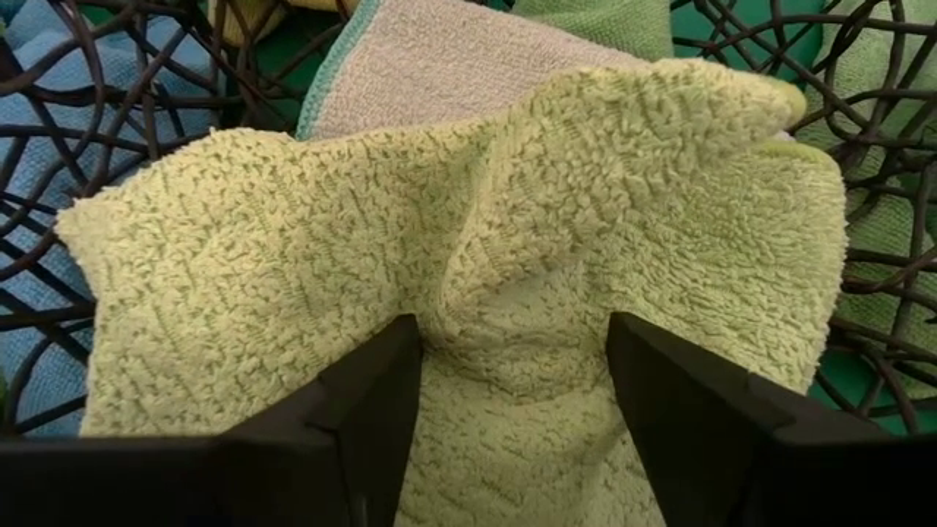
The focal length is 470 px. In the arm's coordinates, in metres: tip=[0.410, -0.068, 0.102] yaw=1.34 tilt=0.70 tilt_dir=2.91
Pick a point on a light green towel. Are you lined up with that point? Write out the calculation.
Light green towel: at (441, 220)
Spot straight below the gripper: (513, 343)
Error right in the image ≈ -0.016 m
Error up in the image ≈ 0.025 m
Image right, in the arm's axes = (cos(yaw), sin(yaw)) = (cos(1.34), sin(1.34)) = (0.229, 0.973)
Image up, in the arm's axes = (-sin(yaw), cos(yaw)) = (-0.973, 0.229)
Move = error right * image right + error up * image up = -0.016 * (0.229, 0.973) + 0.025 * (-0.973, 0.229) = (-0.028, -0.010) m
Target = tip + move = (0.410, -0.068) + (-0.028, -0.010) = (0.382, -0.078) m
Length of the move = sqrt((-0.028)^2 + (-0.010)^2) = 0.030 m
Lined up (within 0.02 m)? 0.030 >= 0.02, so no
